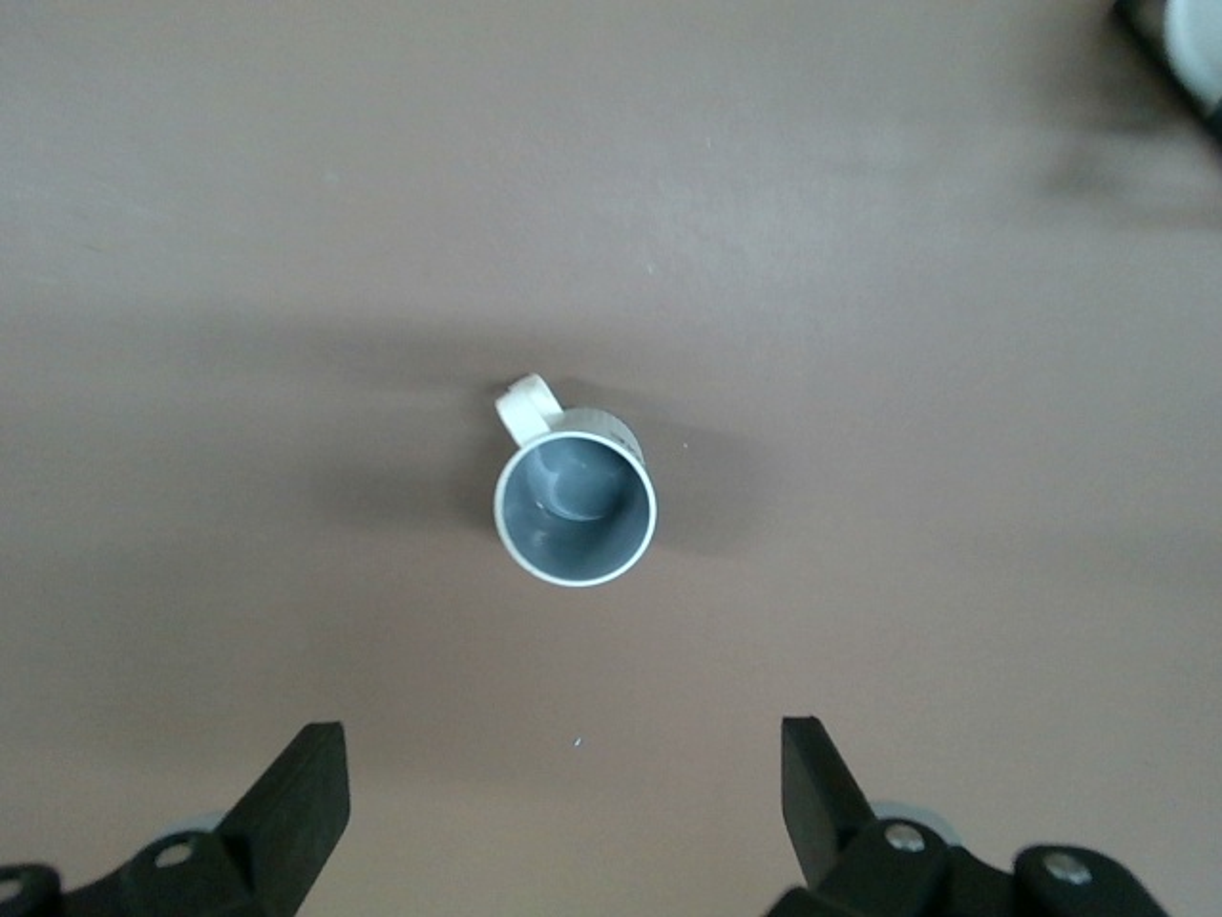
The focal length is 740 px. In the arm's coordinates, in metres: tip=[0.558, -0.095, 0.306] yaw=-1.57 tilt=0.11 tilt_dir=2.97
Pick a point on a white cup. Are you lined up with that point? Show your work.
White cup: at (575, 511)
Where the gripper would land: (603, 445)
Error right in the image: about -0.018 m
Error up in the image: about -0.043 m
Image right, in the arm's axes = (cos(yaw), sin(yaw)) = (cos(-1.57), sin(-1.57)) = (0.001, -1.000)
Image up, in the arm's axes = (-sin(yaw), cos(yaw)) = (1.000, 0.001)
Move = error right * image right + error up * image up = -0.018 * (0.001, -1.000) + (-0.043) * (1.000, 0.001) = (-0.043, 0.018) m
Target = tip + move = (0.558, -0.095) + (-0.043, 0.018) = (0.515, -0.077) m
Distance to move = sqrt((-0.043)^2 + 0.018^2) = 0.047 m
Lined up (within 0.02 m)? 0.047 >= 0.02, so no
